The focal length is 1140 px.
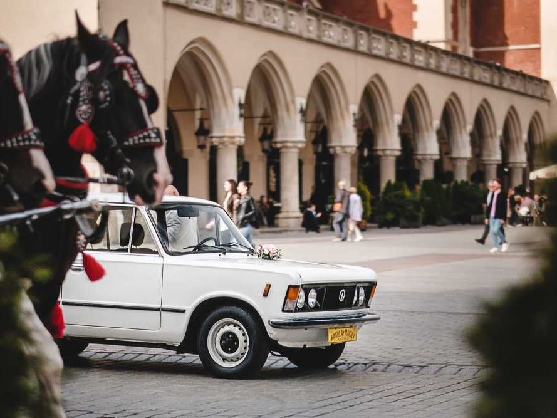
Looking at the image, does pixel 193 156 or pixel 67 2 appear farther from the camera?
pixel 193 156

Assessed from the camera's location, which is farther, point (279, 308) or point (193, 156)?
point (193, 156)

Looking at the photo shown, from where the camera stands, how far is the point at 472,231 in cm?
3939

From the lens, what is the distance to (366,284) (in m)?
9.53

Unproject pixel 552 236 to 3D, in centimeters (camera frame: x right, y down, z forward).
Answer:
(57, 6, 237)

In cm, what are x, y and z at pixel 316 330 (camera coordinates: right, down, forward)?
(29, 95, 887)

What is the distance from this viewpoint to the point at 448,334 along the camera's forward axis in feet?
38.6

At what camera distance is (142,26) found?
2908cm

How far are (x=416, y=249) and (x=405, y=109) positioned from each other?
73.7ft

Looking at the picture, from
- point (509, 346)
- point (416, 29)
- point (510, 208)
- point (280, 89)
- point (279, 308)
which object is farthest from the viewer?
point (416, 29)

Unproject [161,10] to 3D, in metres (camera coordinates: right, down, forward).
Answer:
(-3.06, -5.19, 29.80)

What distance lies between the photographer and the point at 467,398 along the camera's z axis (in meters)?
8.12

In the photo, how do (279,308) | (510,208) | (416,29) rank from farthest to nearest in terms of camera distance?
(416,29) > (510,208) > (279,308)

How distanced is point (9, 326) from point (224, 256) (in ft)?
23.0

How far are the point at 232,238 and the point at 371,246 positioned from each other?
1833 centimetres

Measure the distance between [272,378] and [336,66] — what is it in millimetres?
30612

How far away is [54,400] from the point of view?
3095 millimetres

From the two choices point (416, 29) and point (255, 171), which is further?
point (416, 29)

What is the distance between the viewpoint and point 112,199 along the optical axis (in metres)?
9.46

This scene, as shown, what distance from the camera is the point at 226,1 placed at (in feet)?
107

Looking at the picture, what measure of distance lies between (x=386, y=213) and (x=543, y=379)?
3863cm

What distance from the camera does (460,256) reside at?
81.1 ft

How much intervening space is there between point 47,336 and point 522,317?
2353 millimetres
